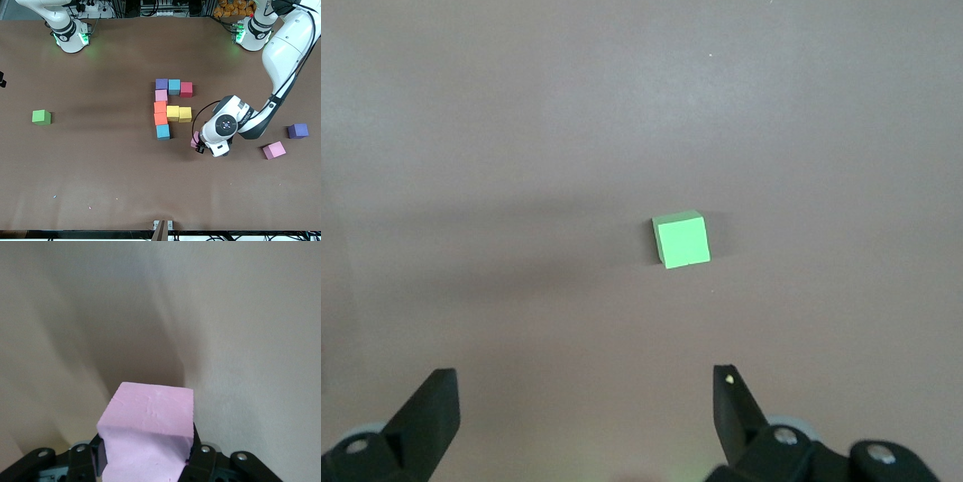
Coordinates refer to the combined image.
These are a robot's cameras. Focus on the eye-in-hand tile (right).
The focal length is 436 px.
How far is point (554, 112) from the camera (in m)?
0.584
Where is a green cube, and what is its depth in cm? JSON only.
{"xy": [680, 239], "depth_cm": 55.6}
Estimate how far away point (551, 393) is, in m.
0.657
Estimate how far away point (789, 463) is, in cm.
9.4
